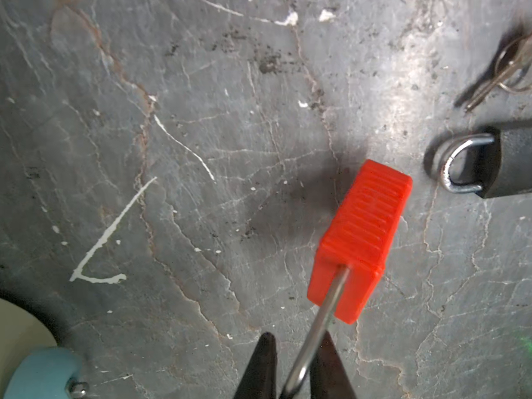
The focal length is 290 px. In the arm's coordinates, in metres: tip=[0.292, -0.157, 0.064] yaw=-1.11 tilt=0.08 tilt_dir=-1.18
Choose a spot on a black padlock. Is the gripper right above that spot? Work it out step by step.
Black padlock: pixel (508, 164)
Spot straight below the gripper: (282, 239)
Gap right in the image ≈ 0.098 m
Gap up in the image ≈ 0.038 m
Image right, in the arm's axes = (cos(yaw), sin(yaw)) = (cos(-1.11), sin(-1.11)) = (0.445, -0.896)
Image up, in the arm's axes = (-sin(yaw), cos(yaw)) = (0.896, 0.445)
Move = gap right × image right + gap up × image up = 0.098 × (0.445, -0.896) + 0.038 × (0.896, 0.445) = (0.078, -0.071) m
Goal = tip + move = (0.292, -0.157) + (0.078, -0.071) = (0.370, -0.228) m
Length of the move = √(0.078² + (-0.071)²) = 0.105 m
Lined up (within 0.02 m)? 0.105 ≥ 0.02, so no
